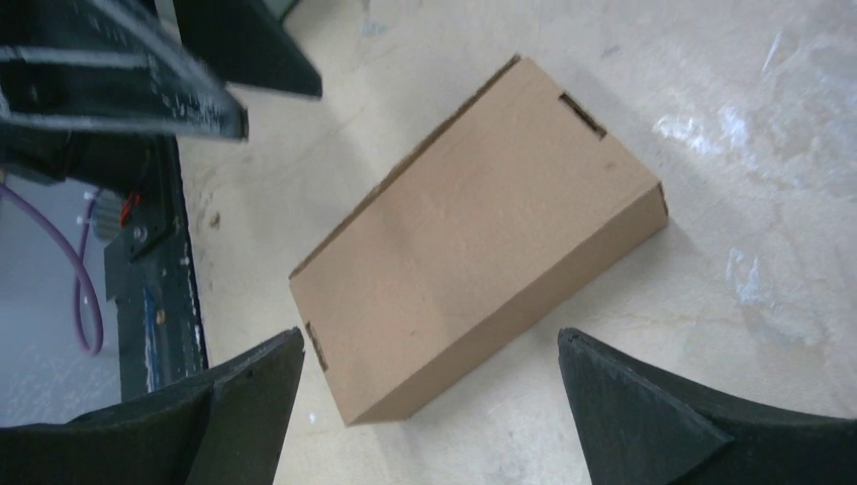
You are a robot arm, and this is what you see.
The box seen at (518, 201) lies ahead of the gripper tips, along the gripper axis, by 6.6 centimeters.
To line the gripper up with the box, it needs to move 3.9 centimeters to the right.
